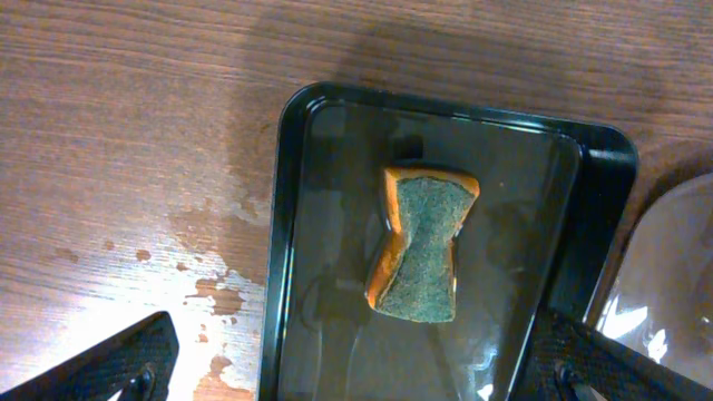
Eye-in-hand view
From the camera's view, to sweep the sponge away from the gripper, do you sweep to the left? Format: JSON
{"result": "no"}
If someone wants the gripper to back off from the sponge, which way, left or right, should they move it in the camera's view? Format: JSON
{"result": "left"}
